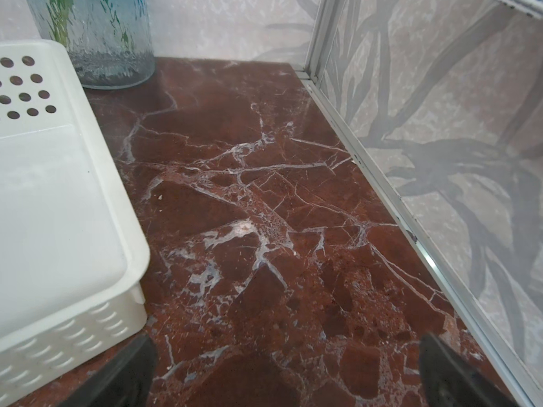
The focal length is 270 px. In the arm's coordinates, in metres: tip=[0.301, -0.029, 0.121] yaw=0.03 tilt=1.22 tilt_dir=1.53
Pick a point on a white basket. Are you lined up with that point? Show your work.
White basket: pixel (32, 250)
Going straight down, the gripper lands at: (255, 399)
Offset right in the picture ≈ -0.179 m
Offset up in the picture ≈ 0.079 m
Picture right, in the arm's axes = (cos(yaw), sin(yaw)) = (cos(0.03), sin(0.03)) = (1.000, 0.030)
Picture up, in the arm's axes = (-sin(yaw), cos(yaw)) = (-0.030, 1.000)
Move = offset right · picture right + offset up · picture up = -0.179 · (1.000, 0.030) + 0.079 · (-0.030, 1.000) = (-0.181, 0.074) m
New position = tip + move = (0.301, -0.029) + (-0.181, 0.074) = (0.120, 0.045) m
Distance to move = √((-0.181)² + 0.074²) = 0.196 m
Lined up (within 0.02 m)? 0.196 ≥ 0.02, so no
